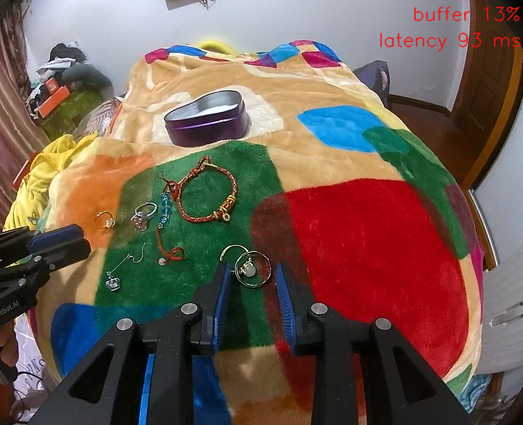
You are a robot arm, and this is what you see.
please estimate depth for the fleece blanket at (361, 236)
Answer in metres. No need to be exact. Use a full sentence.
In this image, the depth of the fleece blanket at (361, 236) is roughly 0.13 m.

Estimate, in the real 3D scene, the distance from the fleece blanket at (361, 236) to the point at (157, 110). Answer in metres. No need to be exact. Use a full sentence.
The direct distance between the fleece blanket at (361, 236) and the point at (157, 110) works out to 0.36 m.

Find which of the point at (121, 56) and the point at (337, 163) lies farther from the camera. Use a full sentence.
Out of the point at (121, 56) and the point at (337, 163), the one further from the camera is the point at (121, 56).

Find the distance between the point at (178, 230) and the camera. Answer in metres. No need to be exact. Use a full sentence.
From the lens, the point at (178, 230) is about 0.15 m away.

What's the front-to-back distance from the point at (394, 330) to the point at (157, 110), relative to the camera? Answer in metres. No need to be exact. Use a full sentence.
The depth gap between the point at (394, 330) and the farther point at (157, 110) is 0.25 m.

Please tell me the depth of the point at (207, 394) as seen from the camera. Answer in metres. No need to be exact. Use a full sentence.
The distance between the camera and the point at (207, 394) comes out to 0.08 m.

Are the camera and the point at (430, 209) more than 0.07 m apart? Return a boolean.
True

